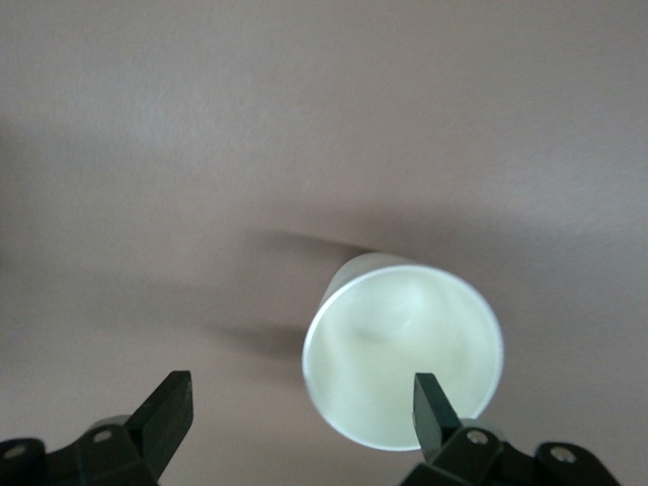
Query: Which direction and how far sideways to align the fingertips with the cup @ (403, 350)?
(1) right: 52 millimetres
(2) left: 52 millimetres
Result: 1
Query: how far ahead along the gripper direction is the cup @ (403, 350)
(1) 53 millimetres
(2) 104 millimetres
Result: 1
